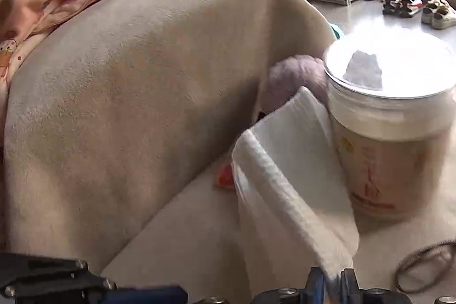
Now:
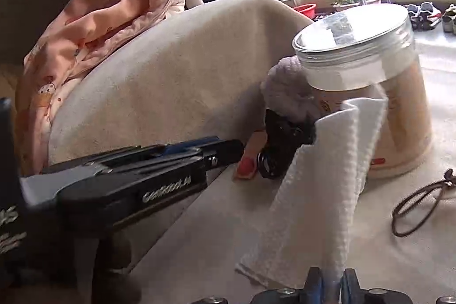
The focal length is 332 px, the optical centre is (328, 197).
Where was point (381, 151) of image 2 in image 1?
[393, 197]
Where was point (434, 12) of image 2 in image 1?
[415, 1]
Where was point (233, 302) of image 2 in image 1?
out of view
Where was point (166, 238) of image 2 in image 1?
[136, 247]
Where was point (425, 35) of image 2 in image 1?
[400, 21]
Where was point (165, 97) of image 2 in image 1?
[148, 86]
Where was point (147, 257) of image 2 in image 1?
[113, 266]
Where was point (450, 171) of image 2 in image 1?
out of view
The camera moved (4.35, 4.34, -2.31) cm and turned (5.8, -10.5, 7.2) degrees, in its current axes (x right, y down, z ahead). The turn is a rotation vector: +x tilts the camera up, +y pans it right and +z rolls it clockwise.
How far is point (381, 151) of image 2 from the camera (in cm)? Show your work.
Same point in image 1: (393, 197)
Lens distortion: small
With the camera's turn undone = (393, 197) rotated by (-5.8, 10.5, -7.2) degrees = (461, 219)
Shift in x = 461 - 381 = 80 px
Pixels from centre = 461 - 328 = 133 px
Depth = (focal length * move right - pixels from centre * move ahead) / shift = (332 * 4.35 - 133 * (-2.31)) / 80 = (1444.2 - (-307.23)) / 80 = 1751.43 / 80 = 21.9 cm
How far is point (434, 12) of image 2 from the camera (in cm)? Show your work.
Same point in image 1: (415, 1)
Lens distortion: too large to triangulate
Estimated depth: about 165.5 cm
